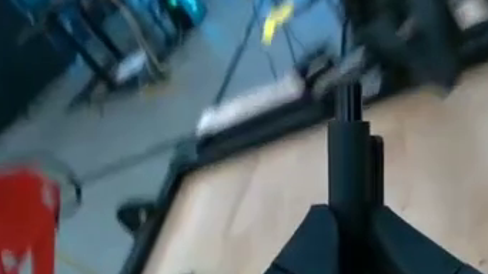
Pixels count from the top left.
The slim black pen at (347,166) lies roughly 1.6 cm from the fingertips.
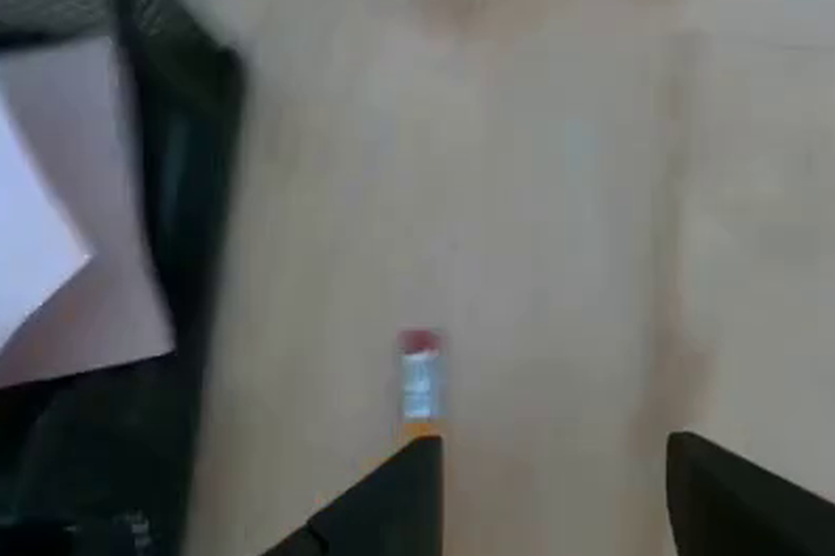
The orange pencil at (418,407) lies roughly 4.9 cm from the fingertips.
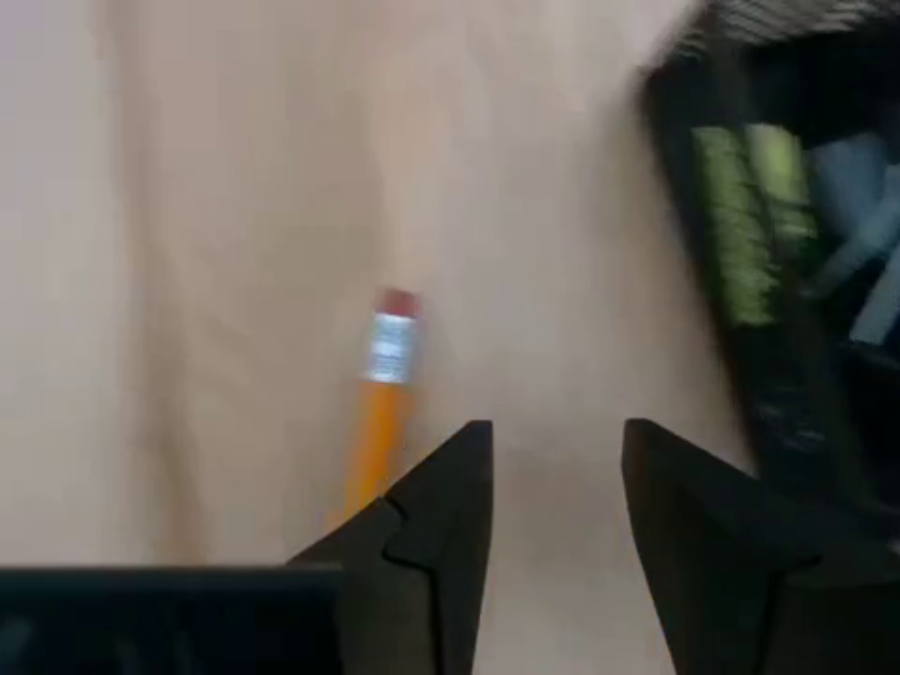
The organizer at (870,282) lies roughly 7.7 cm from the fingertips.
